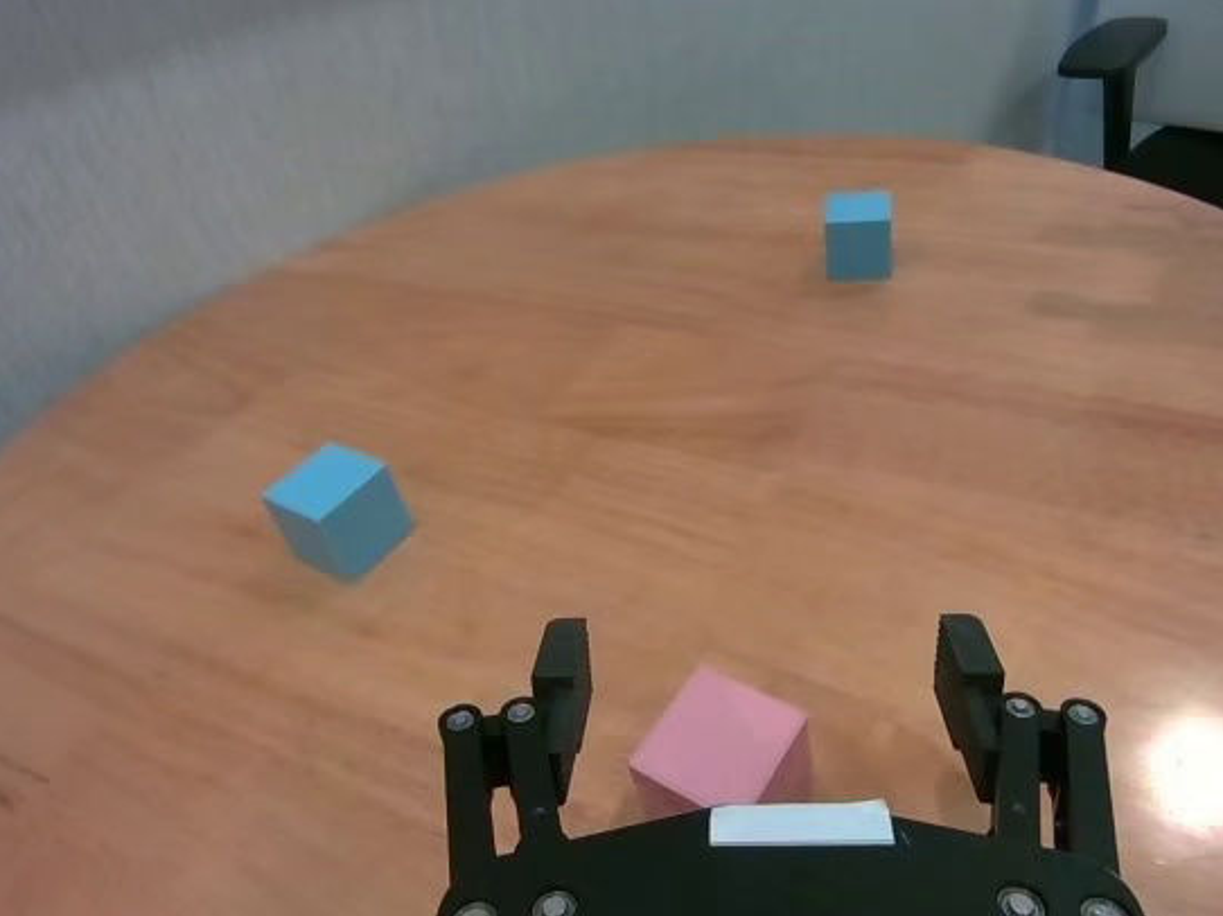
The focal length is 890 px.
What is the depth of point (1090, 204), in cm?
44.4
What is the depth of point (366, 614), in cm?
28.3
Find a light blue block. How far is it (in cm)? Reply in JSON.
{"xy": [339, 511], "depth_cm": 28.4}
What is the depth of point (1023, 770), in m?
0.132
